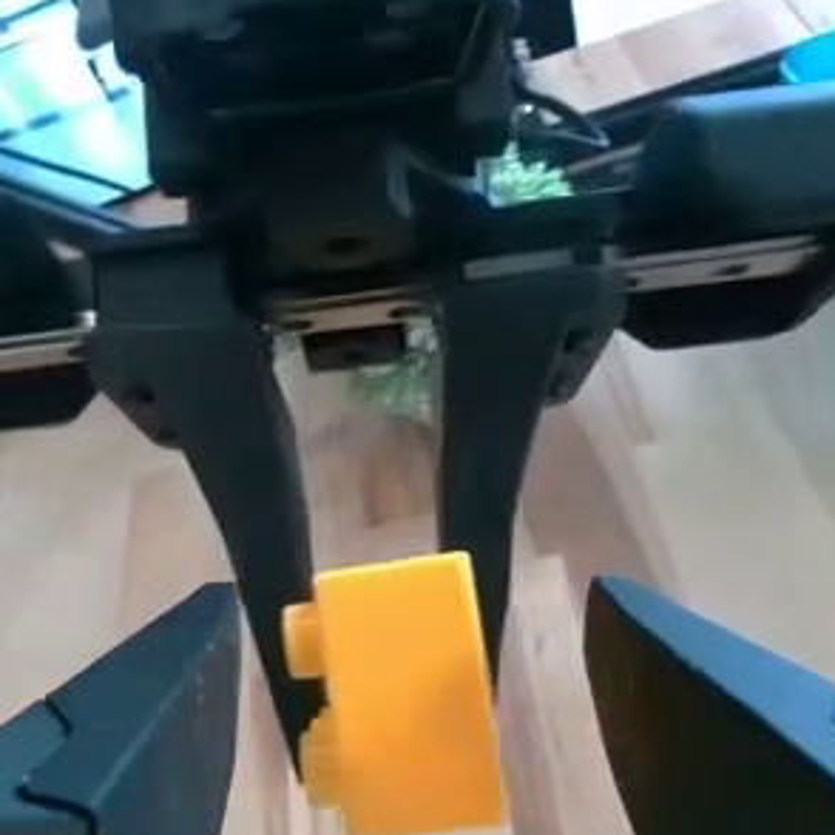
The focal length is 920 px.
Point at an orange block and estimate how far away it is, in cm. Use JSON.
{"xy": [384, 637], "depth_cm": 11.4}
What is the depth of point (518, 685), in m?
0.373
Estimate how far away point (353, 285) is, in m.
0.156
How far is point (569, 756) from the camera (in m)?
0.348
